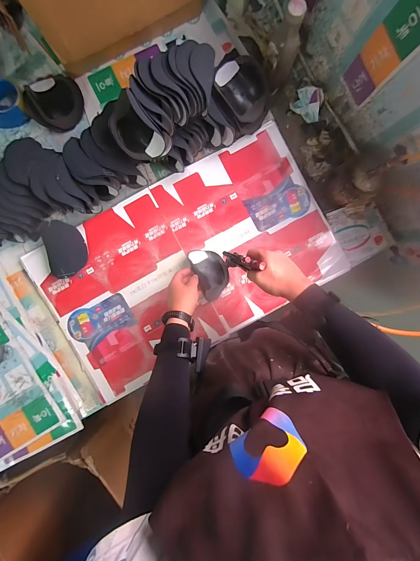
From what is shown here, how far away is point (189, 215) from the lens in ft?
2.324

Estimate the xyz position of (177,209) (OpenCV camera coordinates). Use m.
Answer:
(-0.092, -0.199, 0.706)

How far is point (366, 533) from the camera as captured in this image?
0.192 meters

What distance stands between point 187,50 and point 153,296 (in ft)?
1.875

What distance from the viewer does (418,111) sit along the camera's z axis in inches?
20.80

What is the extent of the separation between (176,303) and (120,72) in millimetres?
689

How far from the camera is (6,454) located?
0.723 meters

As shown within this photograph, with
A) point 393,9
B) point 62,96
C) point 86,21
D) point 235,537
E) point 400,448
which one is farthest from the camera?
point 62,96

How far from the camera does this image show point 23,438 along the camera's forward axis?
0.722 metres

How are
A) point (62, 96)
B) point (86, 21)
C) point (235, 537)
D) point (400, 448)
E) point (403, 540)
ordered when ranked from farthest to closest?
point (62, 96), point (86, 21), point (400, 448), point (235, 537), point (403, 540)

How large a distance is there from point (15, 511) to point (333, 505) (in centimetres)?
138.2

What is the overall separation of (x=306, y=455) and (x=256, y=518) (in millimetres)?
66

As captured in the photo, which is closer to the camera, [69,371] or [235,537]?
[235,537]

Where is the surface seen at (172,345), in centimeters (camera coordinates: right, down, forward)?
(-7.3, 12.4, 49.7)

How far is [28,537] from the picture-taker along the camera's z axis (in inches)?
41.11

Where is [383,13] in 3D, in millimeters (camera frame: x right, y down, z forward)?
(343, -528, 488)

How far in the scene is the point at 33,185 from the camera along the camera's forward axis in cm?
59.4

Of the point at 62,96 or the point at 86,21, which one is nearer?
the point at 86,21

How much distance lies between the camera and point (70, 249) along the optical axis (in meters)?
0.669

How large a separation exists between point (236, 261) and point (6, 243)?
0.663 meters

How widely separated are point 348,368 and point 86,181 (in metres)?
0.668

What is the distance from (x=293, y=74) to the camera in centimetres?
73.0

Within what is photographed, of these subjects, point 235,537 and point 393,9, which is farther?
point 393,9
